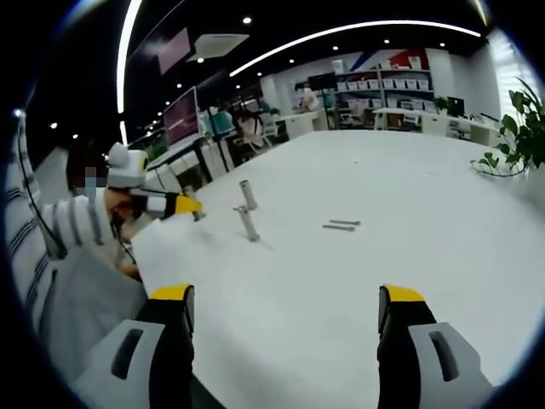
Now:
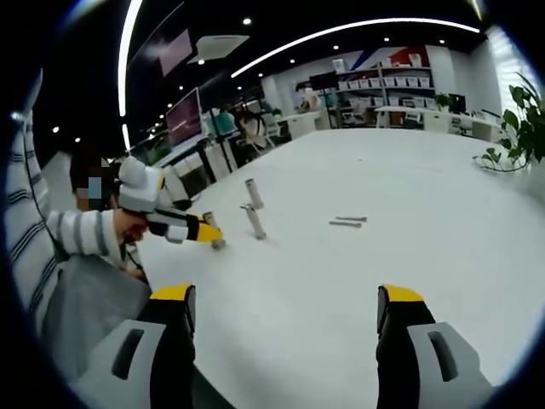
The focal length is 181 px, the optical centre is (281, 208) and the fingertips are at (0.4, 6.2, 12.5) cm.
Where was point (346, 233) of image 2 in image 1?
[341, 235]
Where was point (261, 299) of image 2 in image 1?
[253, 301]
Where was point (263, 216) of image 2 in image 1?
[256, 217]
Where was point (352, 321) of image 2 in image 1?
[347, 324]
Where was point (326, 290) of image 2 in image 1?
[319, 293]
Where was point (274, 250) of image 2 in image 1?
[268, 253]
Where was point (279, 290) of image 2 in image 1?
[272, 292]
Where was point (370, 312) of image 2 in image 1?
[369, 314]
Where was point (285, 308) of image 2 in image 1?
[278, 311]
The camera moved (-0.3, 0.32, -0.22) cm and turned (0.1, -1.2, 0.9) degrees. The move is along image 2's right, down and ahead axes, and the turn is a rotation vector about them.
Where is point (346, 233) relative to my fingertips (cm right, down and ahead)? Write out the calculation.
Same point in image 1: (341, 235)
Lens distortion: small
Corrected for the turn = (341, 235) rotated by (-0.1, 1.2, -0.9) degrees = (346, 235)
Parallax in y = 235 − 233 = 2 px, too small to triangulate
Depth by eye ≈ 25.8 cm
Right of the camera ≈ 9.8 cm
Down from the camera ≈ 3.8 cm
From the fingertips = (right, down, depth) − fingertips = (9.8, 3.8, 25.8) − (0.4, 6.2, 12.5) = (9.4, -2.4, 13.3) cm
Between the fingers? no
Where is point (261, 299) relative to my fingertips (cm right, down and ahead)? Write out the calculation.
Same point in image 1: (253, 301)
Lens distortion: small
Corrected for the turn = (253, 301) rotated by (-0.1, 1.2, -0.9) degrees = (258, 302)
Parallax in x = 258 − 261 = -3 px, too small to triangulate
Depth by eye ≈ 19.9 cm
Right of the camera ≈ -2.5 cm
Down from the camera ≈ 11.1 cm
From the fingertips = (right, down, depth) − fingertips = (-2.5, 11.1, 19.9) − (0.4, 6.2, 12.5) = (-2.9, 4.9, 7.4) cm
Between the fingers? no
